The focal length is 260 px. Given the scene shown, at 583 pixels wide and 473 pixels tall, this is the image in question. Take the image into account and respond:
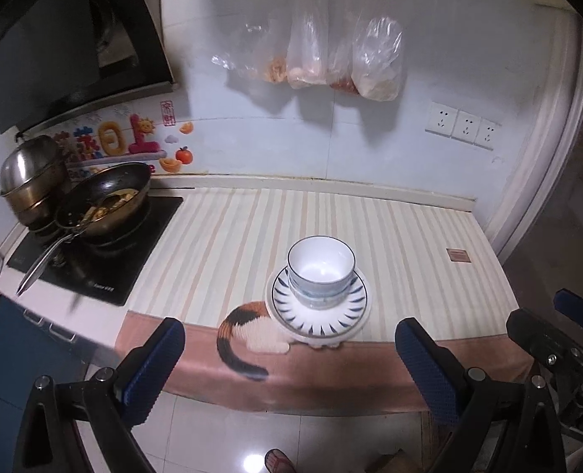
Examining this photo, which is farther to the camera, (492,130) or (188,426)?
(188,426)

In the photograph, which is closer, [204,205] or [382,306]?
[382,306]

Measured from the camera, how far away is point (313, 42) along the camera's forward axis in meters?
0.439

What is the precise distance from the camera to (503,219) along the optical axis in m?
0.644

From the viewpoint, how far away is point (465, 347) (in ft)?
1.428

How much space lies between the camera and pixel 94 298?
479mm

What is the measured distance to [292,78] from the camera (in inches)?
19.55

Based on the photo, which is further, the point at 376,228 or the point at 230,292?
the point at 376,228

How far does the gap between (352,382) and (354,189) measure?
1.892 ft

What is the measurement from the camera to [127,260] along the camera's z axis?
57.5 cm

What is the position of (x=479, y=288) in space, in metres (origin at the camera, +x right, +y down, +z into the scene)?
(0.511, 0.137, 0.556)

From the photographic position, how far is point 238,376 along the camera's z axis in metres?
0.408

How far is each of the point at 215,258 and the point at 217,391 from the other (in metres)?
0.308

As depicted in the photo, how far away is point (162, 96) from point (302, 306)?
69.1 cm

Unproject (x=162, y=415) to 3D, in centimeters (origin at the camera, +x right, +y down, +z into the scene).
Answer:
(-61.5, 84.8, 89.7)

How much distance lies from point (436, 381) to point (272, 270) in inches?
20.51

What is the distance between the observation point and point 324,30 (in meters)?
0.435

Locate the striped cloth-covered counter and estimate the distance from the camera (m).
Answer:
(413, 245), 0.663 m
